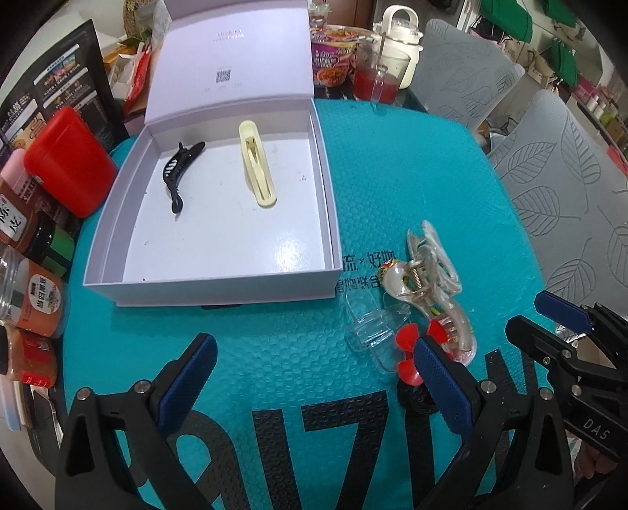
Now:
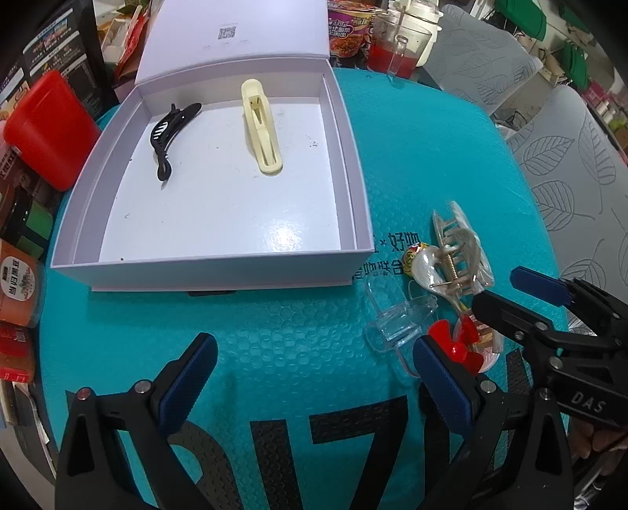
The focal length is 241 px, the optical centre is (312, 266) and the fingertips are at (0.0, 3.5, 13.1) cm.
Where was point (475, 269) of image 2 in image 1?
[434, 279]
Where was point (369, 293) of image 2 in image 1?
[347, 303]
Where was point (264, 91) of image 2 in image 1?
[258, 132]
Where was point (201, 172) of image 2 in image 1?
[208, 206]
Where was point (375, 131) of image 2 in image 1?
[358, 160]
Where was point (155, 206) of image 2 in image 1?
[171, 235]
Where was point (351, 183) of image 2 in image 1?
[329, 214]
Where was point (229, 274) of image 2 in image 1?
[233, 291]
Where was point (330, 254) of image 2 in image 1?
[309, 274]
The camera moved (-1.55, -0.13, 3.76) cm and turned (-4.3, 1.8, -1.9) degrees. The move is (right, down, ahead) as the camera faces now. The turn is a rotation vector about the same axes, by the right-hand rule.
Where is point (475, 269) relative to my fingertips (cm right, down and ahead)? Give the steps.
In image 1: (434, 279)
Lens distortion: too large to triangulate
Estimated depth ≈ 11.9 cm
Right of the camera ≈ 9.6 cm
Down from the camera ≈ 0.2 cm
Offset = (right, down, depth) - fingertips = (9.6, 0.2, 11.9) - (0.0, 3.5, 13.1) = (9.6, -3.3, -1.2) cm
Between the fingers? no
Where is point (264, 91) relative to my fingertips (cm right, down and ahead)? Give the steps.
In image 1: (258, 132)
Lens distortion: too large to triangulate
Estimated depth ≈ 21.3 cm
Right of the camera ≈ -5.3 cm
Down from the camera ≈ -19.4 cm
Offset = (right, down, depth) - fingertips = (-5.3, -19.4, 21.3) - (0.0, 3.5, 13.1) = (-5.3, -22.9, 8.2) cm
Between the fingers? no
